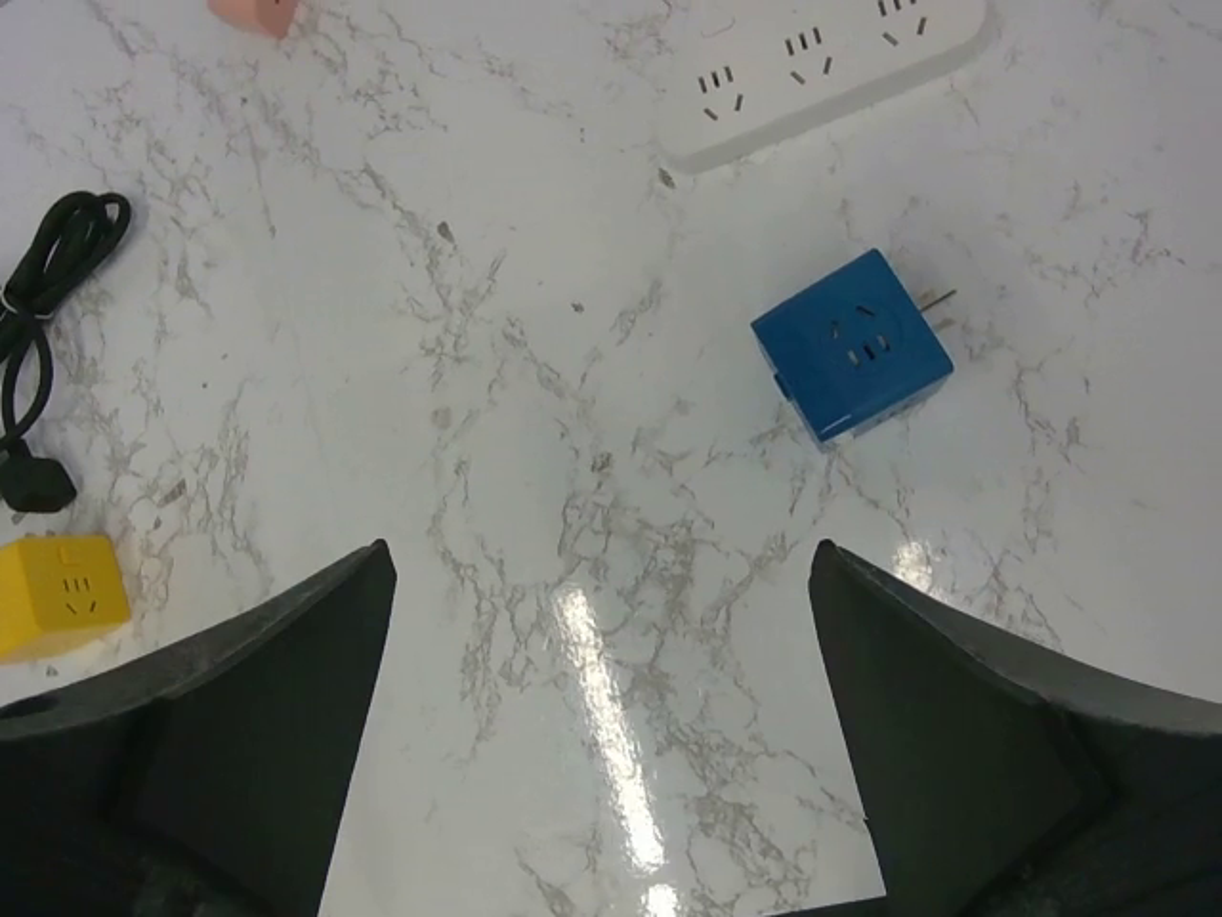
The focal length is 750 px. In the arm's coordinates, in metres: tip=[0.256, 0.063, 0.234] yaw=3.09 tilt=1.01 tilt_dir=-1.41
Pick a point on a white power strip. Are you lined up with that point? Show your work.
White power strip: pixel (770, 71)
Going straight down, the gripper lands at: (747, 551)
Error right in the picture ~ 0.023 m
Error up in the picture ~ 0.218 m
Picture right, in the arm's axes = (cos(yaw), sin(yaw)) = (cos(3.09), sin(3.09)) = (-0.999, 0.052)
Picture up, in the arm's axes = (-sin(yaw), cos(yaw)) = (-0.052, -0.999)
Move = error right * picture right + error up * picture up = 0.023 * (-0.999, 0.052) + 0.218 * (-0.052, -0.999) = (-0.034, -0.217) m
New position = tip + move = (0.256, 0.063) + (-0.034, -0.217) = (0.222, -0.154) m
Length of the move = sqrt((-0.034)**2 + (-0.217)**2) = 0.220 m
Lined up (within 0.02 m)? 0.220 >= 0.02, so no
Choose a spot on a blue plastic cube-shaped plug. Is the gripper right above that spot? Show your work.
Blue plastic cube-shaped plug: pixel (854, 354)
Going straight down, the gripper lands at: (747, 551)
Error right in the picture ~ 0.053 m
Error up in the picture ~ 0.078 m
Picture right, in the arm's axes = (cos(yaw), sin(yaw)) = (cos(3.09), sin(3.09)) = (-0.999, 0.052)
Picture up, in the arm's axes = (-sin(yaw), cos(yaw)) = (-0.052, -0.999)
Move = error right * picture right + error up * picture up = 0.053 * (-0.999, 0.052) + 0.078 * (-0.052, -0.999) = (-0.057, -0.075) m
New position = tip + move = (0.256, 0.063) + (-0.057, -0.075) = (0.199, -0.012) m
Length of the move = sqrt((-0.057)**2 + (-0.075)**2) = 0.094 m
Lined up (within 0.02 m)? 0.094 >= 0.02, so no
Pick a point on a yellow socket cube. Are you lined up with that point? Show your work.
Yellow socket cube: pixel (62, 583)
Going straight down, the gripper lands at: (747, 551)
Error right in the picture ~ -0.392 m
Error up in the picture ~ -0.017 m
Picture right, in the arm's axes = (cos(yaw), sin(yaw)) = (cos(3.09), sin(3.09)) = (-0.999, 0.052)
Picture up, in the arm's axes = (-sin(yaw), cos(yaw)) = (-0.052, -0.999)
Move = error right * picture right + error up * picture up = -0.392 * (-0.999, 0.052) + (-0.017) * (-0.052, -0.999) = (0.392, -0.003) m
New position = tip + move = (0.256, 0.063) + (0.392, -0.003) = (0.648, 0.060) m
Length of the move = sqrt(0.392**2 + (-0.003)**2) = 0.392 m
Lined up (within 0.02 m)? 0.392 >= 0.02, so no
